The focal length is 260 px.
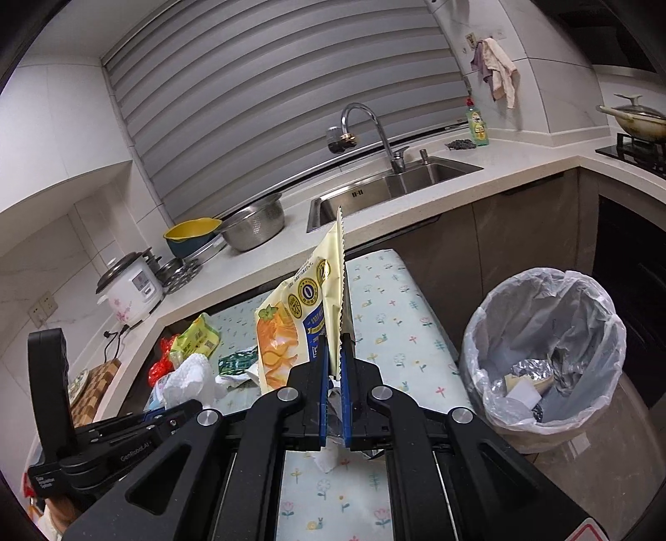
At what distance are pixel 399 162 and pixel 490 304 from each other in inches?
31.67

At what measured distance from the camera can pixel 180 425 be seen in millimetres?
157

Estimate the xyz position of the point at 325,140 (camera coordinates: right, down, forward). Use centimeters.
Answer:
(-4.0, -62.5, 104.1)

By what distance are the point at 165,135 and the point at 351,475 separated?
1448 mm

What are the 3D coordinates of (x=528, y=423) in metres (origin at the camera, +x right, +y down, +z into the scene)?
(0.208, 0.155, 0.186)

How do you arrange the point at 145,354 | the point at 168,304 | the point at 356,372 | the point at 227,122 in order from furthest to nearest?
the point at 227,122, the point at 168,304, the point at 145,354, the point at 356,372

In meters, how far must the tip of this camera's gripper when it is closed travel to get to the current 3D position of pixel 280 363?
0.058

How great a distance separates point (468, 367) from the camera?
275 mm

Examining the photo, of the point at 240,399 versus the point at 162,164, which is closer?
the point at 240,399

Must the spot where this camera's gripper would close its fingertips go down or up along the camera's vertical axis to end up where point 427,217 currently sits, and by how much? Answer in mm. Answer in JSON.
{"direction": "up", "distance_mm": 190}

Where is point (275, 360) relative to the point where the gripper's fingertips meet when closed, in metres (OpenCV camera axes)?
(-0.042, 0.020, 0.043)

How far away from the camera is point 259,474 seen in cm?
4.8

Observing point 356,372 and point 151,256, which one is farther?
point 151,256

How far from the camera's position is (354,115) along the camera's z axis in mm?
991

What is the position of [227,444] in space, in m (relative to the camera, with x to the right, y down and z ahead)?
(-0.034, 0.053, 0.065)

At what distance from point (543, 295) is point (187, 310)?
0.877 m

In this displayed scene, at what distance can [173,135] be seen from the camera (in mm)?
937

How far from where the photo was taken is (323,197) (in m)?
1.058

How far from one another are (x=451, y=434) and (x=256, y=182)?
1.234 meters

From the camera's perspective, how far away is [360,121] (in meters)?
1.010

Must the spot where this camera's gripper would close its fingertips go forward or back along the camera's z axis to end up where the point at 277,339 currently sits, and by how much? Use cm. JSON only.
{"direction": "forward", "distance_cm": 4.4}

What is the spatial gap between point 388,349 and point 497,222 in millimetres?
535

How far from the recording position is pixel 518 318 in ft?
1.219

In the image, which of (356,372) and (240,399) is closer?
(356,372)

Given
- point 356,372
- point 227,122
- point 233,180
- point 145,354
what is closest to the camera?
point 356,372

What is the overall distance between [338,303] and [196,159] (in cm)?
126.3

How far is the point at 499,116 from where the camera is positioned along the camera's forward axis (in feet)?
2.675
